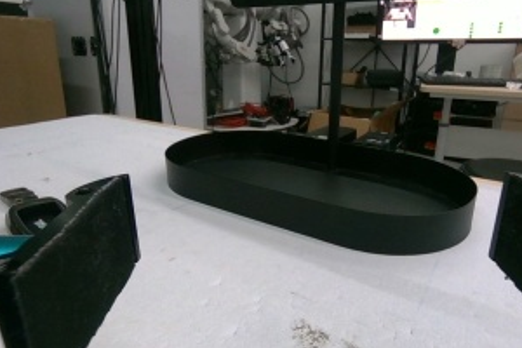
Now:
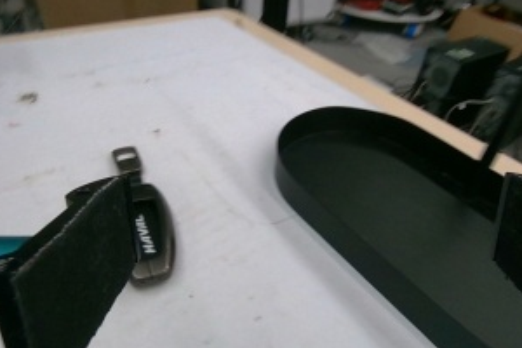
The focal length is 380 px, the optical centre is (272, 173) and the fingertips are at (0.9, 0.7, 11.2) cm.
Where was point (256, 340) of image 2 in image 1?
[173, 270]
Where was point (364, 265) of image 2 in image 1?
[258, 208]
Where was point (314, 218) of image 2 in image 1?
[208, 193]
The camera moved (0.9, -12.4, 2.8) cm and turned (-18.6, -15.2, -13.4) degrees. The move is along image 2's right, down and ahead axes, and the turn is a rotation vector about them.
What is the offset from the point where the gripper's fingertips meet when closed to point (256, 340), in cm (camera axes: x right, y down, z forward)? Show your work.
Match in image 1: (173, 270)
Lens distortion: small
With the camera's turn undone = (173, 270) rotated by (18.6, 15.2, 13.4) degrees = (272, 131)
Disparity in y = 131 - 340 = -209 px
Pixels from centre = 131 - 173 = -42 px
Depth = (focal length * move down - pixels from centre * move ahead) / disparity = (380 * (-12.4) - (-42) * 2.8) / (-209) = (-4712 - (-117.6)) / (-209) = -4594.4 / (-209) = 22.0 cm
Right of the camera = (x - centre x) * depth / focal length = (256 - 272) * 22.0 / 380 = -0.9 cm
Down from the camera = (y - centre y) * depth / focal length = (340 - 173) * 22.0 / 380 = 9.7 cm
From the fingertips = (right, down, depth) - fingertips = (-0.9, 9.7, 22.0) - (0.9, 0.7, 11.2) = (-1.8, 9.0, 10.8) cm
Between the fingers? no
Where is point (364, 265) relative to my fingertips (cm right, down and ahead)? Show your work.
Match in image 1: (258, 208)
Lens distortion: small
With the camera's turn undone = (258, 208) rotated by (18.6, 15.2, 13.4) degrees = (368, 91)
Disparity in y = 91 - 265 = -174 px
Pixels from centre = 91 - 173 = -82 px
Depth = (focal length * move down - pixels from centre * move ahead) / disparity = (380 * (-12.4) - (-82) * 2.8) / (-174) = (-4712 - (-229.6)) / (-174) = -4482.4 / (-174) = 25.8 cm
Right of the camera = (x - centre x) * depth / focal length = (364 - 272) * 25.8 / 380 = 6.2 cm
Down from the camera = (y - centre y) * depth / focal length = (265 - 173) * 25.8 / 380 = 6.2 cm
From the fingertips = (right, down, depth) - fingertips = (6.2, 6.2, 25.8) - (0.9, 0.7, 11.2) = (5.3, 5.5, 14.6) cm
Between the fingers? no
